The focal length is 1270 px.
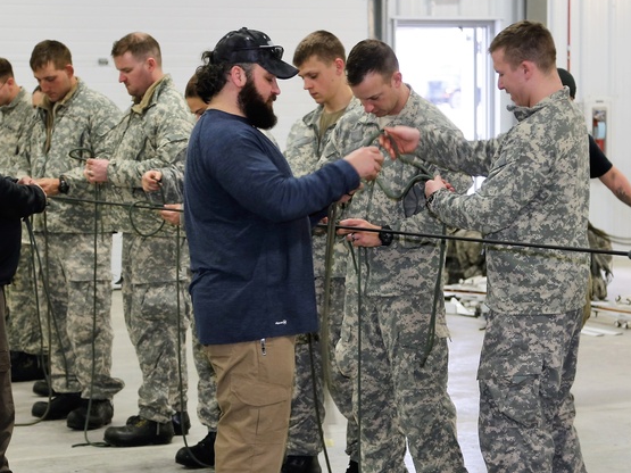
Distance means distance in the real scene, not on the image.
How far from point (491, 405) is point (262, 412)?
0.72m

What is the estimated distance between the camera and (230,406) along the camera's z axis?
12.9 ft

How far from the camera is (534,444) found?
3.93 m

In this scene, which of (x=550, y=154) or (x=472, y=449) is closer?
(x=550, y=154)

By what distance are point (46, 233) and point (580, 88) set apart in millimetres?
8197

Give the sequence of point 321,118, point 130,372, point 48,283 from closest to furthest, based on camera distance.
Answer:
point 321,118
point 48,283
point 130,372

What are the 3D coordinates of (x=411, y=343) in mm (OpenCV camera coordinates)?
(333, 374, 4414)

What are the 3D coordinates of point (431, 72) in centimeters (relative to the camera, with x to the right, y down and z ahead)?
(121, -171, 1328)

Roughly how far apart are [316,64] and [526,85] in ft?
3.91

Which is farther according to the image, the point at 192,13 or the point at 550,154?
the point at 192,13

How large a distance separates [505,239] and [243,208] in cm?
82

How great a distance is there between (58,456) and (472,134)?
831 cm

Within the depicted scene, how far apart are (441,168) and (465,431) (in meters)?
2.29

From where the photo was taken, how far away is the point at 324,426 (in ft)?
19.2

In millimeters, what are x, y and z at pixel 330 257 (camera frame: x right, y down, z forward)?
(52, 74, 4454)

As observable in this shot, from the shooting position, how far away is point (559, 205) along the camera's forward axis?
395cm

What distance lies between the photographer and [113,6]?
1219cm

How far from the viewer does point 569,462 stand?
4.12 metres

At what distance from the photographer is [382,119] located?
15.0 feet

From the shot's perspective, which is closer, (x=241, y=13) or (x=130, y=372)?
(x=130, y=372)

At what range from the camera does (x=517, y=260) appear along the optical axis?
395 cm

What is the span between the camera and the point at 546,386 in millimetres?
3954

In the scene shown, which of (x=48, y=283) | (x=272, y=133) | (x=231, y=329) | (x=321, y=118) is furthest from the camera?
(x=272, y=133)
